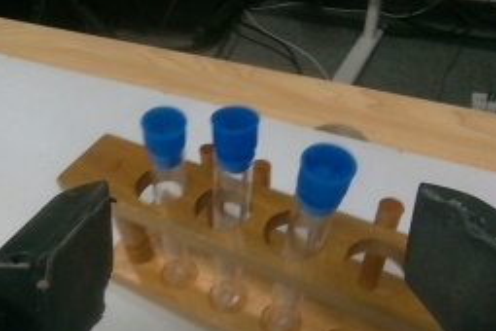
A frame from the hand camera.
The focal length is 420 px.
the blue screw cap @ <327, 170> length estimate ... 2 cm
